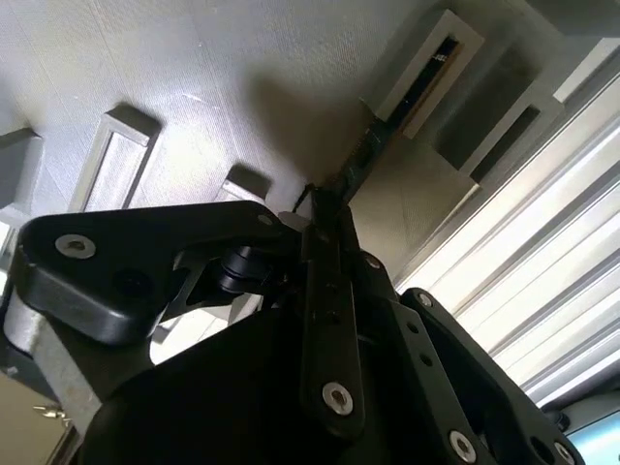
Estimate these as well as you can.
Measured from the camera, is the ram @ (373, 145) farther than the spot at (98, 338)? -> Yep
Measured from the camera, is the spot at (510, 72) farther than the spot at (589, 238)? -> Nope
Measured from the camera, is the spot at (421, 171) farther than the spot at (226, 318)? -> Nope
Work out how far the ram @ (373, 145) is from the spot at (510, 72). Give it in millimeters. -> Straight line: 55 mm.
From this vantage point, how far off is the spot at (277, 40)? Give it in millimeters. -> I'd estimate 131 mm.
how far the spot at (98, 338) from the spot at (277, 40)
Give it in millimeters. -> Roughly 109 mm in a straight line.
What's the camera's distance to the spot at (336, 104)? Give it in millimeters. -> It's 142 mm away.
